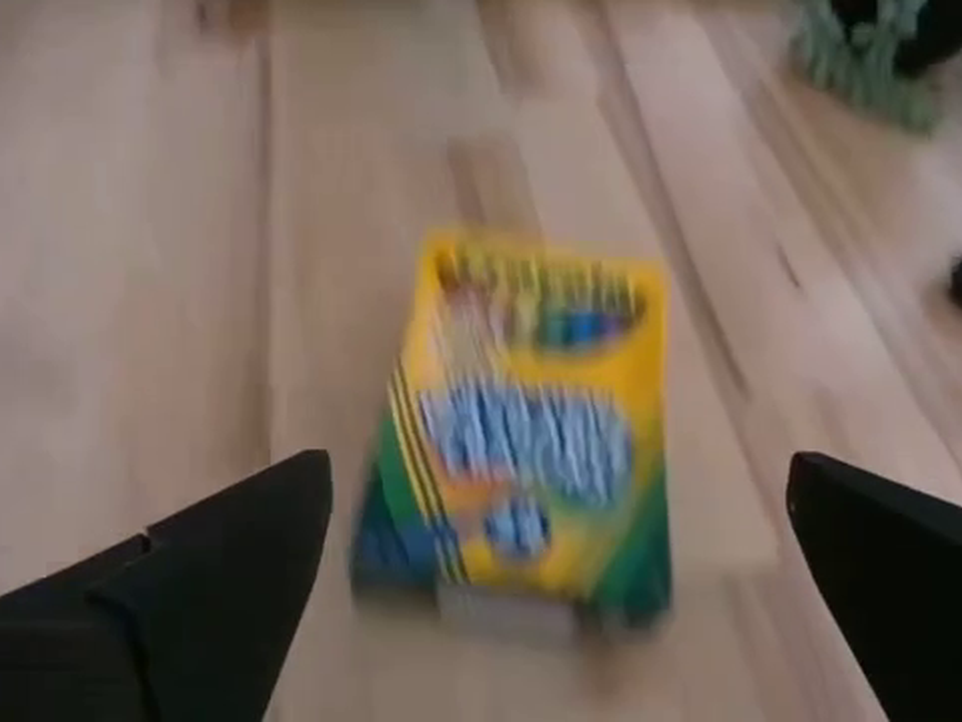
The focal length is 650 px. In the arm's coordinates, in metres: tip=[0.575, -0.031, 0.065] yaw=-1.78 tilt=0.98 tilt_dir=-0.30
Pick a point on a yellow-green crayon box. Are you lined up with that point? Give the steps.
Yellow-green crayon box: at (514, 518)
Where the gripper would land, going straight down: (528, 561)
Error right in the image ~ -0.003 m
Error up in the image ~ 0.010 m
Image right, in the arm's axes = (cos(yaw), sin(yaw)) = (cos(-1.78), sin(-1.78)) = (-0.208, -0.978)
Image up, in the arm's axes = (-sin(yaw), cos(yaw)) = (0.978, -0.208)
Move = error right * image right + error up * image up = -0.003 * (-0.208, -0.978) + 0.010 * (0.978, -0.208) = (0.010, 0.001) m
Goal = tip + move = (0.575, -0.031) + (0.010, 0.001) = (0.585, -0.030) m
Length of the move = sqrt(0.010**2 + 0.001**2) = 0.010 m
Lined up (within 0.02 m)? 0.010 < 0.02, so yes
